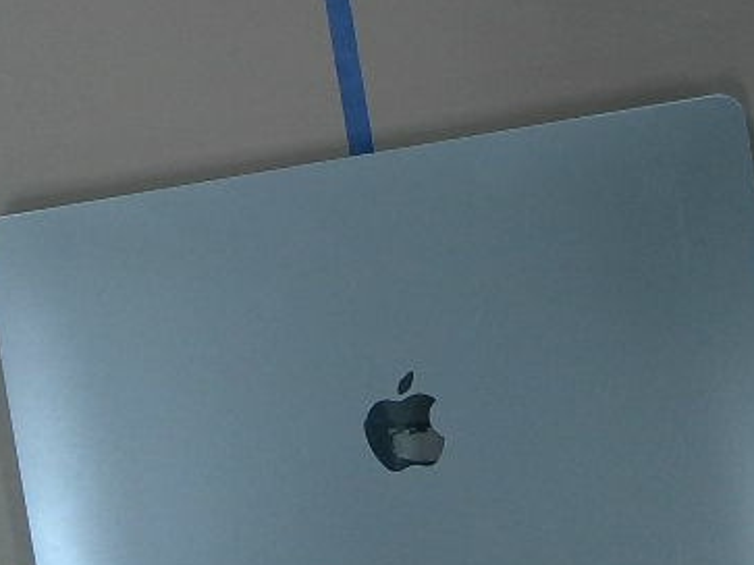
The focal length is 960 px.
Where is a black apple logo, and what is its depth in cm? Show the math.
Position in the image: (406, 422)
Edges: (383, 402), (434, 462)
Size in the image = √((434 − 383)² + (462 − 402)²) = 79 px
Actual size ≈ 3.2 cm
Distance from the camera = focal length × actual size ÷ size in the image = 960 × 3.2 ÷ 79 = 38.9 cm
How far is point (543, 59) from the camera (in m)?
0.39
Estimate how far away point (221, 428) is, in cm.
39.1
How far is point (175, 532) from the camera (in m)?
0.39
